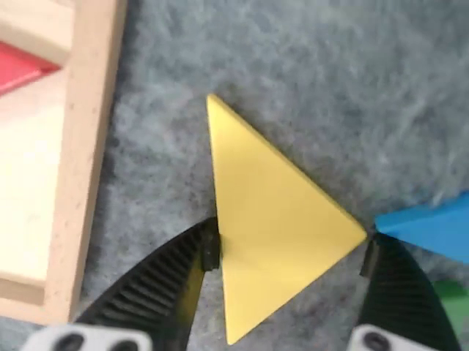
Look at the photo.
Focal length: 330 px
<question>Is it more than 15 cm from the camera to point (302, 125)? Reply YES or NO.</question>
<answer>NO</answer>
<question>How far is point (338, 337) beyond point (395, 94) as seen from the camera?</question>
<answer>4.2 cm</answer>
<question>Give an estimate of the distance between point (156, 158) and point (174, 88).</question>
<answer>2.4 cm</answer>
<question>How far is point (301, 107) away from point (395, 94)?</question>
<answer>2.8 cm</answer>
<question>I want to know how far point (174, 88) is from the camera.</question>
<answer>10.2 cm</answer>
